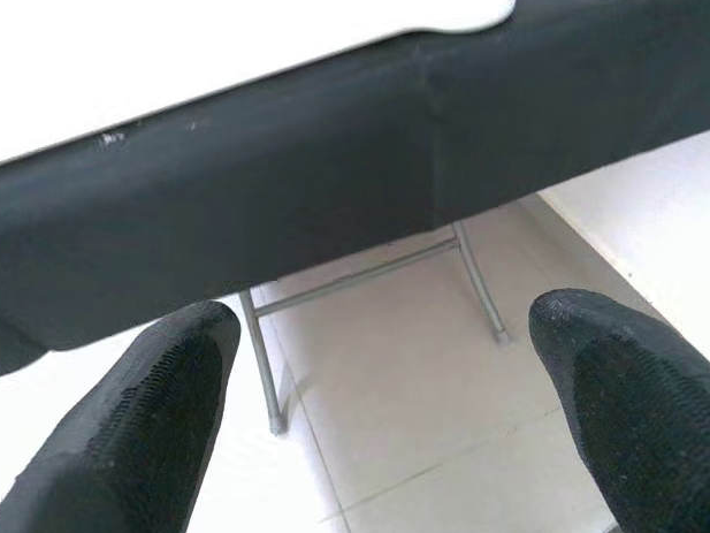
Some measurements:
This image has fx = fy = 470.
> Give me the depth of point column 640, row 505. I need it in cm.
7 cm
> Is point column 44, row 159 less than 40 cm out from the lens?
yes
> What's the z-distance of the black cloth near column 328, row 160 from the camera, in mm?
309 mm
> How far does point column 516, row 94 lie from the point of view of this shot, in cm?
31 cm
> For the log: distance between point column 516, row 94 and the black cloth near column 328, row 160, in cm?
13 cm
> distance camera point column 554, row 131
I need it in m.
0.34 m
